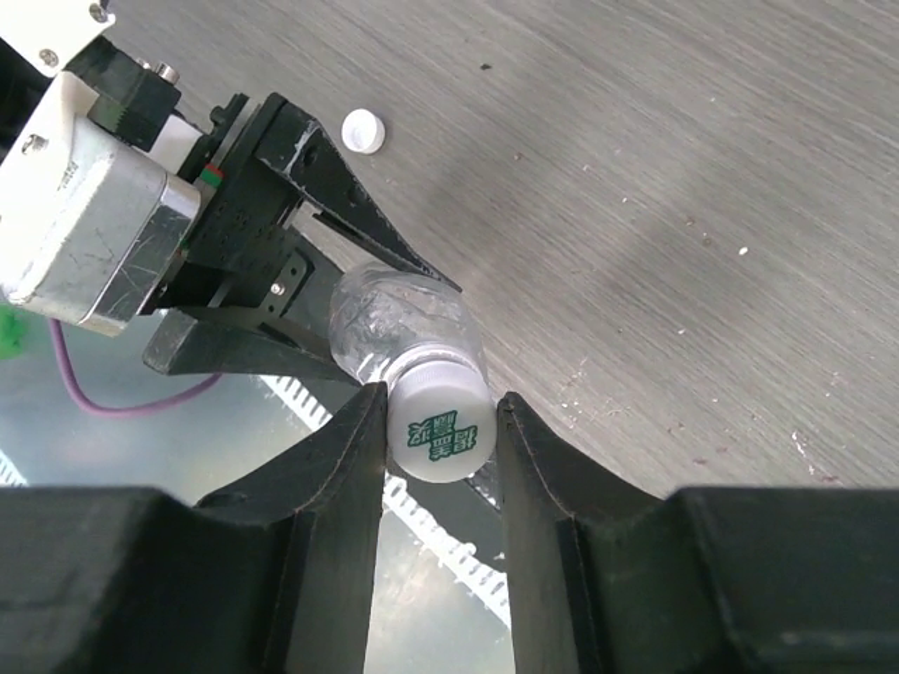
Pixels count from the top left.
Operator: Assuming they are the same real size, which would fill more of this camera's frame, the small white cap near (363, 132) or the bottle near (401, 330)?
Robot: the bottle
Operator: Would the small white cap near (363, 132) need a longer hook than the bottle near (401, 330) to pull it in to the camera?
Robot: yes
